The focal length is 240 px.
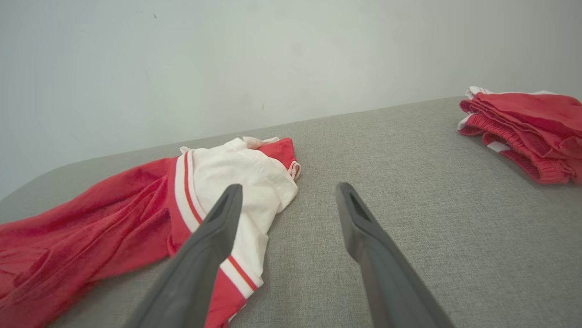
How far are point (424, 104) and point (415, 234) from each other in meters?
0.318

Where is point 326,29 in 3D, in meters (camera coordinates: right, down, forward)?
(0.079, -0.297, 0.539)

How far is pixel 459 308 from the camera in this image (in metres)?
0.140

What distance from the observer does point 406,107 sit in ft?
1.400

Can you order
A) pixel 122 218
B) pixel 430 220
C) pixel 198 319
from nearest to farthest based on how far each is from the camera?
1. pixel 198 319
2. pixel 430 220
3. pixel 122 218

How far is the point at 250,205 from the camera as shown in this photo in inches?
8.01

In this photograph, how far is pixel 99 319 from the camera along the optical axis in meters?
0.181

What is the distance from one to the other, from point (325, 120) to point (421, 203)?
26.6 cm

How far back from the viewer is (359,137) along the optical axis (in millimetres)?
341

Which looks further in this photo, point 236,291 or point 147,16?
point 147,16

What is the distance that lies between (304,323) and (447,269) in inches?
4.35

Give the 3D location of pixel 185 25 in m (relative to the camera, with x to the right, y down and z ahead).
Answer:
(-0.241, -0.314, 0.556)

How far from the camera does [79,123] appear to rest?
0.689 metres

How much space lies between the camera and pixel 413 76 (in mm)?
568

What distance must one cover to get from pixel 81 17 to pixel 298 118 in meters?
0.563

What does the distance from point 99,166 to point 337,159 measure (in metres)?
0.461

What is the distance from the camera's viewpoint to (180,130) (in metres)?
0.678

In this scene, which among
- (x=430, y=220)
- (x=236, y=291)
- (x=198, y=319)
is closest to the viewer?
(x=198, y=319)

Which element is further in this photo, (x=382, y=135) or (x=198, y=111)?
(x=198, y=111)

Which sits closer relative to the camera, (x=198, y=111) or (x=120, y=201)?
(x=120, y=201)

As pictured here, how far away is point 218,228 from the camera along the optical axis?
82 millimetres

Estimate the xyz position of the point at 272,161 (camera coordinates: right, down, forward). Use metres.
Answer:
(-0.018, -0.003, 0.235)

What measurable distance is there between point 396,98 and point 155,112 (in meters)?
0.640
